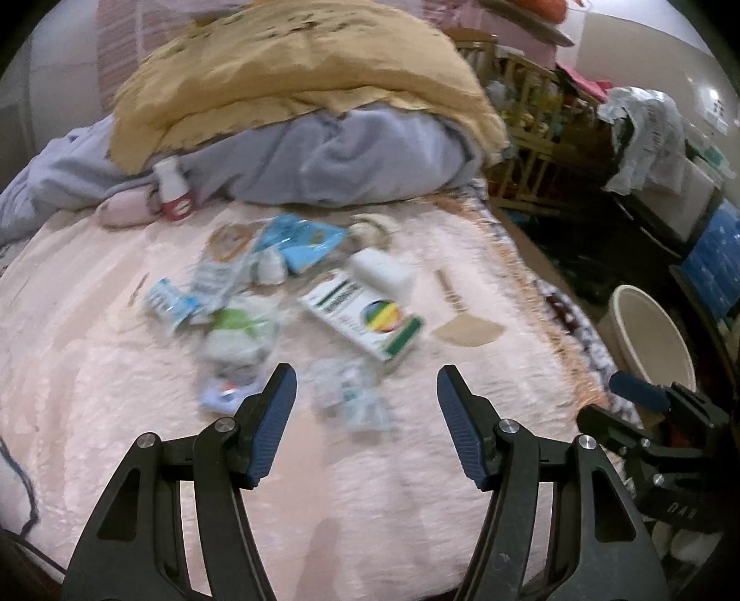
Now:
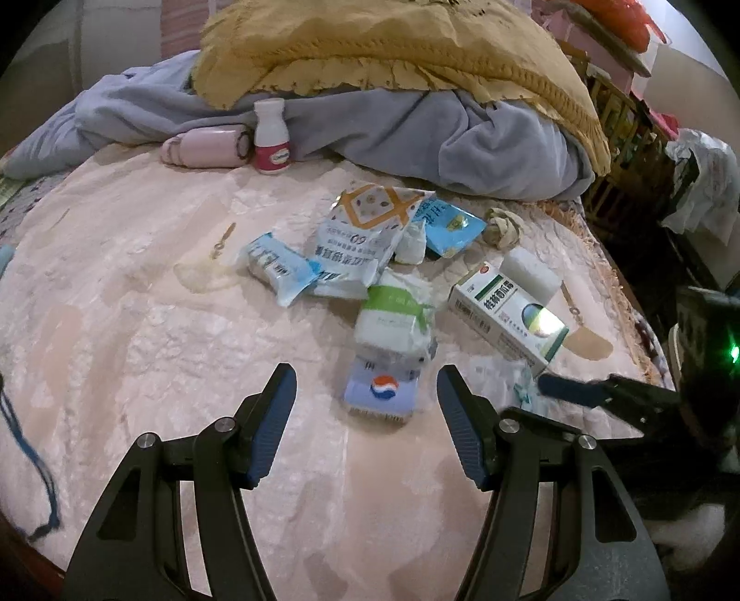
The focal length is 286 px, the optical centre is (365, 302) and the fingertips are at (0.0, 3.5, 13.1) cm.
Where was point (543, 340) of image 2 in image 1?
[384, 335]
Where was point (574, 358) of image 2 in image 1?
[446, 347]
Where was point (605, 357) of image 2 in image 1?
[491, 341]
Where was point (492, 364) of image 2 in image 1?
[334, 365]
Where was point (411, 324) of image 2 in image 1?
[242, 338]
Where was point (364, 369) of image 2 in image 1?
[217, 378]
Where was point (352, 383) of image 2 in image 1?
[209, 390]
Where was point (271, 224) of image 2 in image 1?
[170, 271]
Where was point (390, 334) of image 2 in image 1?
[226, 348]
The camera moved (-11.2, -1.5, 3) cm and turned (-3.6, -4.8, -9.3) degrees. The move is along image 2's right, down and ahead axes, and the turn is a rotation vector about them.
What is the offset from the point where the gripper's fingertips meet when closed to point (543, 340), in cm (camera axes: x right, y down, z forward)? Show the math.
Same point in image 1: (384, 335)
Lens distortion: too large to triangulate
Depth by eye ~ 19.6 cm
Right of the camera ~ 14.3 cm
Down from the camera ~ 3.1 cm
Offset = (right, down, depth) - fingertips = (14.3, 3.1, 19.6) - (0.0, 3.5, 13.1) = (14.3, -0.4, 6.5) cm
Is that point where the fingertips would close? no
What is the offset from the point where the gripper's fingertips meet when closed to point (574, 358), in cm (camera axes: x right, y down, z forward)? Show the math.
Same point in image 1: (446, 347)
Lens distortion: too large to triangulate
Depth by eye ~ 21.6 cm
Right of the camera ~ 20.0 cm
Down from the camera ~ 5.4 cm
Offset = (right, down, depth) - fingertips = (20.0, 5.4, 21.6) - (0.0, 3.5, 13.1) = (20.0, 1.9, 8.5) cm
Is that point where the fingertips would close? no
